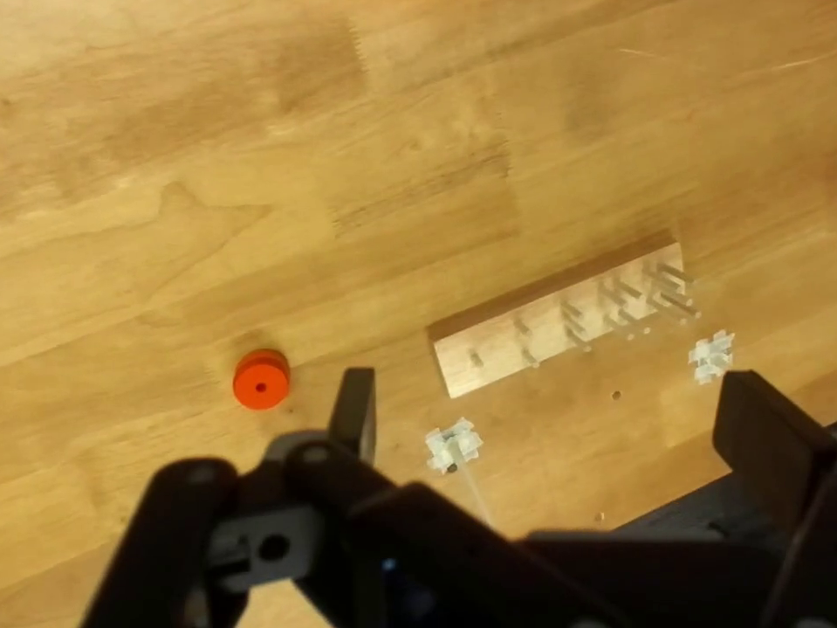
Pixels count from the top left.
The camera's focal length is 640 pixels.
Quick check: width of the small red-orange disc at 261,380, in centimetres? Edge to edge, the small red-orange disc at 261,380 spans 3.6 centimetres.
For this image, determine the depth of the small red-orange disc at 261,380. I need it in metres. Seen from the camera, the small red-orange disc at 261,380 lies at a depth of 0.431 metres.
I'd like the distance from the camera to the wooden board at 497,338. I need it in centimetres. The wooden board at 497,338 has a depth from the camera of 48.8 centimetres.
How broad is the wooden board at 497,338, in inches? For the wooden board at 497,338, the width is 2.5 inches.
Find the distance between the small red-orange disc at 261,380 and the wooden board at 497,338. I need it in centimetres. Going straight from the small red-orange disc at 261,380 to the wooden board at 497,338 covers 17.7 centimetres.
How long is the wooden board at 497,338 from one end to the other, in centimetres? End to end, the wooden board at 497,338 spans about 20.7 centimetres.
